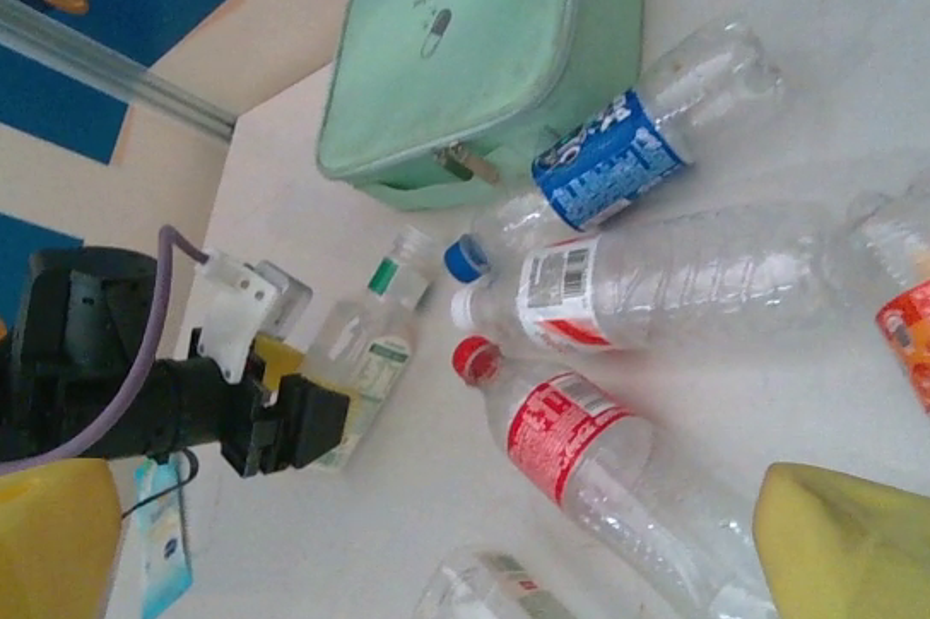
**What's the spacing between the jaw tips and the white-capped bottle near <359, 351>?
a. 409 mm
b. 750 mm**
a. 409 mm

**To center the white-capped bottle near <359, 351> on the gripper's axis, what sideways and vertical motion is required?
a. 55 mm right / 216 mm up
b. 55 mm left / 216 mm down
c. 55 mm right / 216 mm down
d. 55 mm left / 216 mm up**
b. 55 mm left / 216 mm down

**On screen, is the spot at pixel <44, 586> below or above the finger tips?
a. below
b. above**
a. below

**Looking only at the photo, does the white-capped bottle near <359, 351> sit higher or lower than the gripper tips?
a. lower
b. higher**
b. higher

